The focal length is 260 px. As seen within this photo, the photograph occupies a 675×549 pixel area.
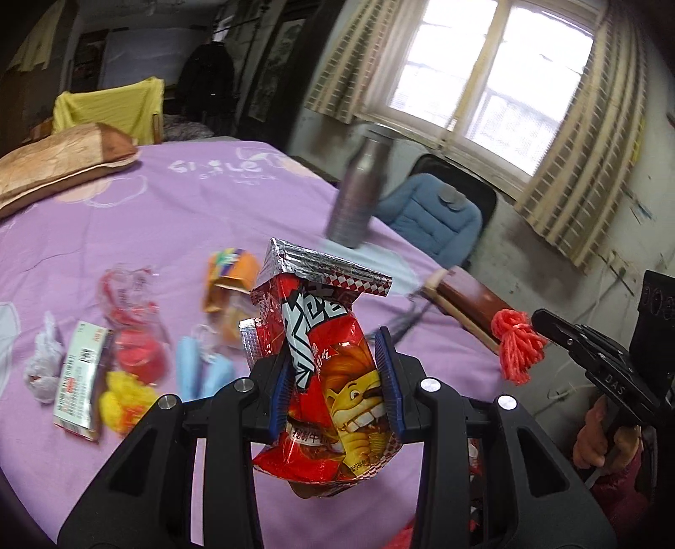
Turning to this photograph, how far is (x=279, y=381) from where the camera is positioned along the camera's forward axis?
0.259 feet

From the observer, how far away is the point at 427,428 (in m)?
0.061

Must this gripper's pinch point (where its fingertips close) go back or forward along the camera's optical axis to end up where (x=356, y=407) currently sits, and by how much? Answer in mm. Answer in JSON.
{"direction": "back", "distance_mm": 46}

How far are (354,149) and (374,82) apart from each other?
0.445 metres

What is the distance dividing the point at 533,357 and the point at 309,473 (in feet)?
0.621

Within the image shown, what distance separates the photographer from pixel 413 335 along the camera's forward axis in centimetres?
32.2

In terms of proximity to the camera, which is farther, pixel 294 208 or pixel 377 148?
pixel 294 208

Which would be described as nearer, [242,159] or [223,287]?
[223,287]

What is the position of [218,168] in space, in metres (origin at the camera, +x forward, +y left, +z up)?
(0.551, 0.293, 0.247)

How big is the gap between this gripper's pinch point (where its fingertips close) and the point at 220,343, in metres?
0.158

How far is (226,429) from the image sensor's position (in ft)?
0.184

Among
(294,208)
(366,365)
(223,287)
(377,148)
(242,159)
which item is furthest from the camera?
(242,159)

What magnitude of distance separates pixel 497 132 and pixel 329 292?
50.55 inches

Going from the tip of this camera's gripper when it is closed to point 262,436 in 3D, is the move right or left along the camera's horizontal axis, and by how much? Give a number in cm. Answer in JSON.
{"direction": "left", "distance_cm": 2.1}

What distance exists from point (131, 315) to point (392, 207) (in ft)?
3.652

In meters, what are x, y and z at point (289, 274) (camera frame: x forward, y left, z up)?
(0.086, 0.017, -0.001)

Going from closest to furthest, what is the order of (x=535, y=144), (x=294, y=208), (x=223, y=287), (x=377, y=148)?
(x=223, y=287) < (x=377, y=148) < (x=294, y=208) < (x=535, y=144)

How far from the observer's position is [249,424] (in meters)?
0.062

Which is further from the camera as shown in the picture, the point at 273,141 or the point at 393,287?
the point at 273,141

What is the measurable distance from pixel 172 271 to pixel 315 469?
290 mm

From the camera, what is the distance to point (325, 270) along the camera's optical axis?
9.8cm

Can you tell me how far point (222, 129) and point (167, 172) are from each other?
214.7 cm

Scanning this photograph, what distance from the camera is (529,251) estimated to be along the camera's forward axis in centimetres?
89.8

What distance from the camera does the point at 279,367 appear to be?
83mm

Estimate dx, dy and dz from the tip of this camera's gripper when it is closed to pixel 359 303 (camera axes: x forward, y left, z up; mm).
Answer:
(205, -27, -8)

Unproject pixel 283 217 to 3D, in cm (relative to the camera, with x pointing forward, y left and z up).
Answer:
(45.1, 9.8, 9.4)

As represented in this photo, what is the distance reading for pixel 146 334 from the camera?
0.177 m
